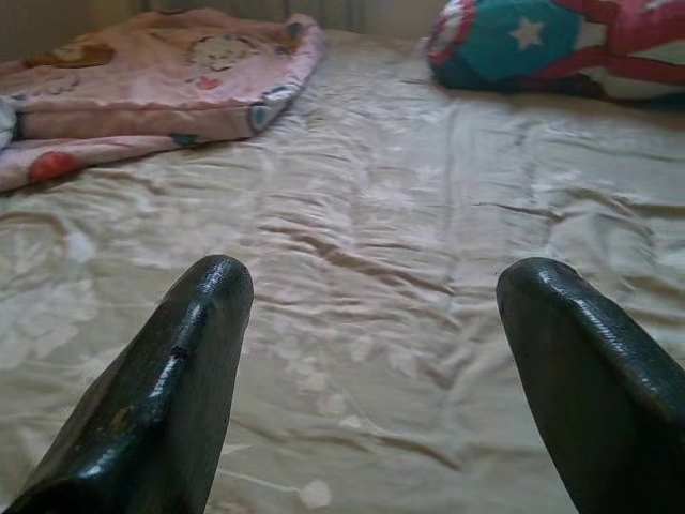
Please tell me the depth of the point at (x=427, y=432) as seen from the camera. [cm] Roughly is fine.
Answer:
33
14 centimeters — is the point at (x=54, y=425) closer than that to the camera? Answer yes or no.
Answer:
no
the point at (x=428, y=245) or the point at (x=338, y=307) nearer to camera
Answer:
point at (x=338, y=307)
